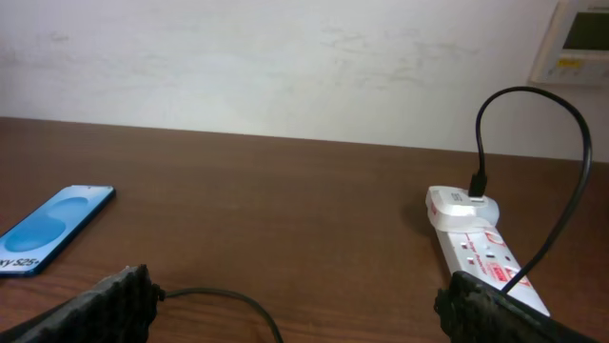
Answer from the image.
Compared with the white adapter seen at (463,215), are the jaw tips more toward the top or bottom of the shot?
Bottom.
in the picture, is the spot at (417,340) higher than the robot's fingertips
No.
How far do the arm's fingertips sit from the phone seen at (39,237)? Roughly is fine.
0.39 m.
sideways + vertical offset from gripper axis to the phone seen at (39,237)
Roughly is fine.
0.30 m to the left; 0.14 m down.
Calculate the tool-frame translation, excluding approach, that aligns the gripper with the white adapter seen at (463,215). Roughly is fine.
0.18 m to the right; 0.11 m down.
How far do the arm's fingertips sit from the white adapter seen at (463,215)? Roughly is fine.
0.30 m.
